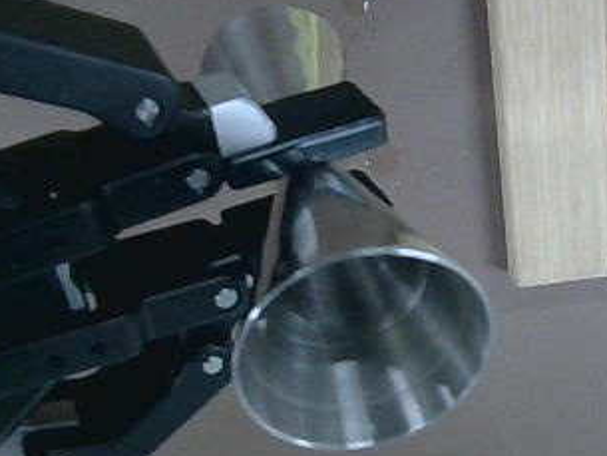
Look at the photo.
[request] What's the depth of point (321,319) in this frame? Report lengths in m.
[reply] Depth: 0.188m.
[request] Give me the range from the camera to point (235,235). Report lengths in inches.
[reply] Approximately 8.4in.
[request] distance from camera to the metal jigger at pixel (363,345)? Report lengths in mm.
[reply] 187mm.
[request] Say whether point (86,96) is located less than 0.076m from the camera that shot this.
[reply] no
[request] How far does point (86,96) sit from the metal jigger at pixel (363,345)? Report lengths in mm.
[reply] Estimated: 72mm.
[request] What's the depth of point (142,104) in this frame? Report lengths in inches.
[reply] The depth is 6.9in.
